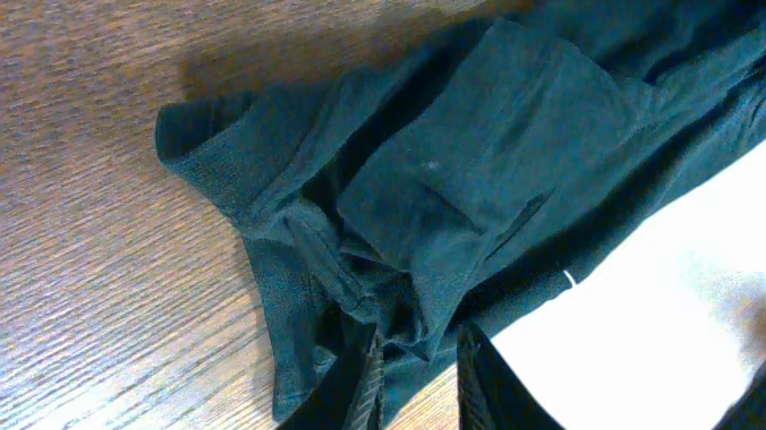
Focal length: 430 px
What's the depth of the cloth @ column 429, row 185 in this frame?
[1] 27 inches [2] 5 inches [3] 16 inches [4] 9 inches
2
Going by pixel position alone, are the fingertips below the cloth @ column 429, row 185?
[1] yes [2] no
1
